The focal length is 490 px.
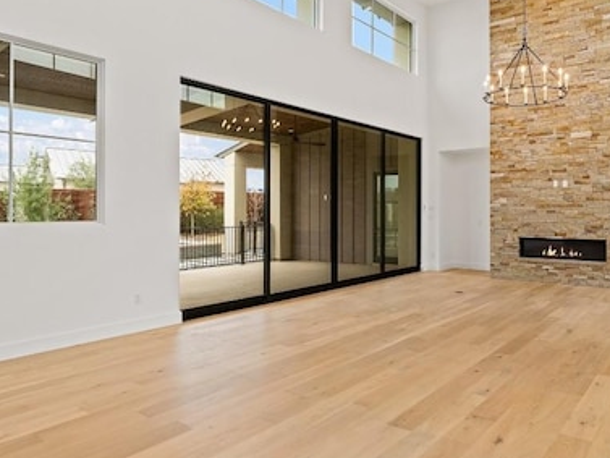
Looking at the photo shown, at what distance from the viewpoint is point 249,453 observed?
253cm

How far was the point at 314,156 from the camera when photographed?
23.7 feet

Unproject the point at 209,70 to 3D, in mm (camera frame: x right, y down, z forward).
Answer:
(-1057, -1817, 5606)

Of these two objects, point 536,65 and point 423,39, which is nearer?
point 536,65

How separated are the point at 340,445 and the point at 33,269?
124 inches

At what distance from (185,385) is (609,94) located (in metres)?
7.17

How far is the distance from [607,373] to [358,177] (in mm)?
5141

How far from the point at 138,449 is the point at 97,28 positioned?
12.2 feet

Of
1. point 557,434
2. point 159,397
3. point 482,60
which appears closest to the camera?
point 557,434

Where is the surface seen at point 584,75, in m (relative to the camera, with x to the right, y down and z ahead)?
(4.49, -2.46, 7.08)

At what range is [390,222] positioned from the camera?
28.4 ft

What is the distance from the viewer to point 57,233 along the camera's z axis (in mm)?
4553

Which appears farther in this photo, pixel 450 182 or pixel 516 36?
pixel 450 182

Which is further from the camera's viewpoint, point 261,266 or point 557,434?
point 261,266

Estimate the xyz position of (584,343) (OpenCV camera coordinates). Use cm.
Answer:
(252, 103, 414)

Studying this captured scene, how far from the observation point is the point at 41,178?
4.57 m

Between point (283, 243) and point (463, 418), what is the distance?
4.27 m

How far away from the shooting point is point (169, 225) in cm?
534

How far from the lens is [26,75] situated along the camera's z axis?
14.5 feet

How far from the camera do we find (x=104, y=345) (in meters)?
4.64

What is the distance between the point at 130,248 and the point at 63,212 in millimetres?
665

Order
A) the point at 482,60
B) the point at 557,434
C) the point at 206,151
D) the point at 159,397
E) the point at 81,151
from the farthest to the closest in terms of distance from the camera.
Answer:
the point at 482,60 → the point at 206,151 → the point at 81,151 → the point at 159,397 → the point at 557,434

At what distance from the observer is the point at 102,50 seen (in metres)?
4.71
